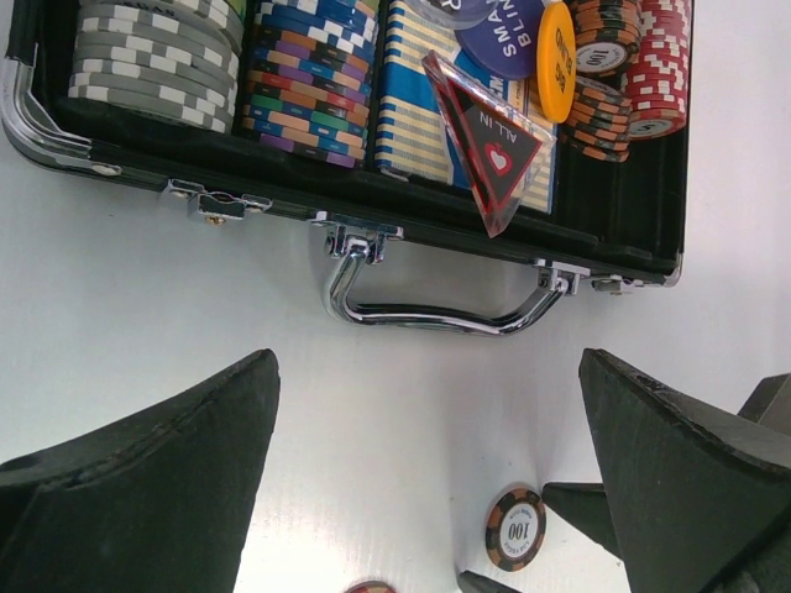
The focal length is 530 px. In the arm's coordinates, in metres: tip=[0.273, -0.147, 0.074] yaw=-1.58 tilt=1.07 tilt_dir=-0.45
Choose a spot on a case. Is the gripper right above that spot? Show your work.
Case: at (219, 169)
Where the gripper would land: (320, 349)
Gap right in the picture ≈ -0.047 m
Gap up in the picture ≈ 0.054 m
Picture right, in the arm's axes = (cos(yaw), sin(yaw)) = (cos(-1.58), sin(-1.58)) = (-0.009, -1.000)
Picture up, in the arm's axes = (-sin(yaw), cos(yaw)) = (1.000, -0.009)
Move = gap right × picture right + gap up × picture up = -0.047 × (-0.009, -1.000) + 0.054 × (1.000, -0.009) = (0.054, 0.047) m
New position = tip + move = (0.273, -0.147) + (0.054, 0.047) = (0.327, -0.100) m
Distance to move = √(0.054² + 0.047²) = 0.072 m
Lined up (within 0.02 m)? 0.072 ≥ 0.02, so no
